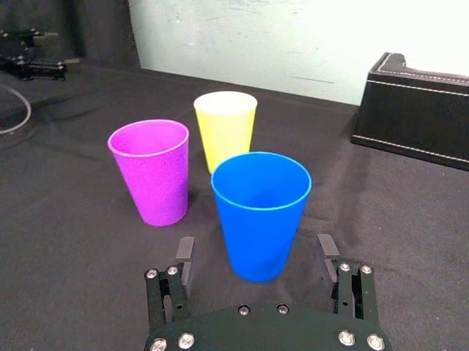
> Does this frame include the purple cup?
Yes
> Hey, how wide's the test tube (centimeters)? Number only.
Not in this picture
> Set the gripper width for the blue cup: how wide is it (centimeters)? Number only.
5.4
